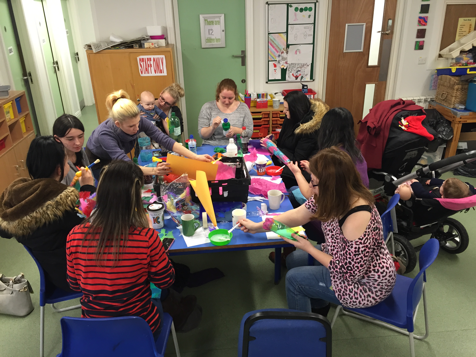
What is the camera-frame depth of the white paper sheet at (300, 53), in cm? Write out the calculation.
Opposite edges: (287, 53), (312, 53)
Physical size across the view: about 36.2 cm
Apparent size = 312 - 287 = 25 px
Focal length: about 350 px
Depth = focal length * physical size / apparent size = 350 * 36.2 / 25 = 506.8 cm
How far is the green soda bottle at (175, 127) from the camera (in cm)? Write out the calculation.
Opposite edges: (174, 112), (175, 140)
Physical size across the view: about 31.1 cm
Apparent size = sqrt((175 - 174)^2 + (140 - 112)^2) = 28 px
Depth = focal length * physical size / apparent size = 350 * 31.1 / 28 = 388.8 cm
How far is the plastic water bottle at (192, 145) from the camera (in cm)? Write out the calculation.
Opposite edges: (192, 134), (192, 152)
Physical size across the view: about 16.9 cm
Apparent size = 152 - 134 = 18 px
Depth = focal length * physical size / apparent size = 350 * 16.9 / 18 = 328.6 cm
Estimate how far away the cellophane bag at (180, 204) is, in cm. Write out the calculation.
Opposite edges: (177, 178), (196, 228)
Physical size across the view: about 35.3 cm
Apparent size = sqrt((196 - 177)^2 + (228 - 178)^2) = 53 px
Depth = focal length * physical size / apparent size = 350 * 35.3 / 53 = 233.1 cm
